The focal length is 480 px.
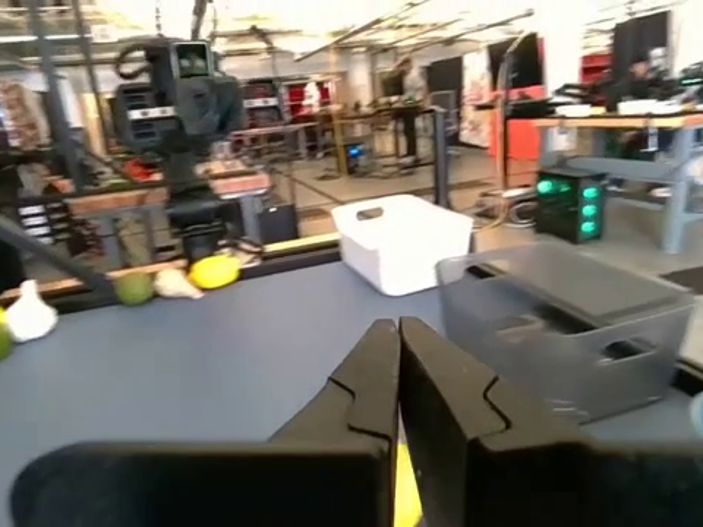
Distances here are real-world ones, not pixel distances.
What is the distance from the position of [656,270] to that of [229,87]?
9.890ft

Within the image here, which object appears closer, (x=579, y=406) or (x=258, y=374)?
(x=579, y=406)

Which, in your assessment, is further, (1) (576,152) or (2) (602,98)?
(1) (576,152)

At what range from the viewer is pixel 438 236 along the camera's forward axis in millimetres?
627

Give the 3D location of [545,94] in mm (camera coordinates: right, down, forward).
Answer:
(1567, -1368, 3849)

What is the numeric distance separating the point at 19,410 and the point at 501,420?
55.0 cm

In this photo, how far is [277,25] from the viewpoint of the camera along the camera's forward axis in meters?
4.733

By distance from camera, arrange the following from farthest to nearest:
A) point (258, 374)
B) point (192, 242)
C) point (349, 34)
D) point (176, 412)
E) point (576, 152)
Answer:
point (349, 34), point (576, 152), point (192, 242), point (258, 374), point (176, 412)

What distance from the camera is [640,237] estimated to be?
3396 millimetres

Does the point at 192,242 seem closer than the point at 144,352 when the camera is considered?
No

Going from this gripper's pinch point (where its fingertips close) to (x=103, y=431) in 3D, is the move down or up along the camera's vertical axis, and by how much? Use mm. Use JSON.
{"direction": "down", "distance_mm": 128}

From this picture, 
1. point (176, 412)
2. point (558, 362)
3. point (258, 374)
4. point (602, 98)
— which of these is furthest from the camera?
point (602, 98)

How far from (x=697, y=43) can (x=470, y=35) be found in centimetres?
206.6

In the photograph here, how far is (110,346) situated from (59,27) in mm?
4261

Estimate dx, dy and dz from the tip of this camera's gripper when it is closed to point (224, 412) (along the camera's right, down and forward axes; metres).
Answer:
(-0.120, 0.112, 0.305)

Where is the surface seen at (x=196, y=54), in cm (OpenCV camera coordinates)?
(-17.2, -23.1, 52.1)

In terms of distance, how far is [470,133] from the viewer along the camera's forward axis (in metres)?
5.000

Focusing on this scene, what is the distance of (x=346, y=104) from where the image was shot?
5.034 metres

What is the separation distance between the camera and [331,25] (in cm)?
480.2

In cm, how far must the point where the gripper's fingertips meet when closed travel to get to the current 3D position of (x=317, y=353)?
41.0

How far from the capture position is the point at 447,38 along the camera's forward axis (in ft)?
16.126

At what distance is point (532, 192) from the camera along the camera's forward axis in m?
4.038

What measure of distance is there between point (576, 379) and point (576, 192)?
11.595 feet

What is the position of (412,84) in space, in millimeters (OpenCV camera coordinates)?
(642, -1902, 5039)

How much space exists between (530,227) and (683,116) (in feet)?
4.762

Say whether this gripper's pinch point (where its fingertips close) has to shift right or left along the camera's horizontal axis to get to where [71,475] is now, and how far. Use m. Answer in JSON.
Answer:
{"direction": "left", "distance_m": 0.030}

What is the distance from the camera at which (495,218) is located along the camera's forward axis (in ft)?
13.544
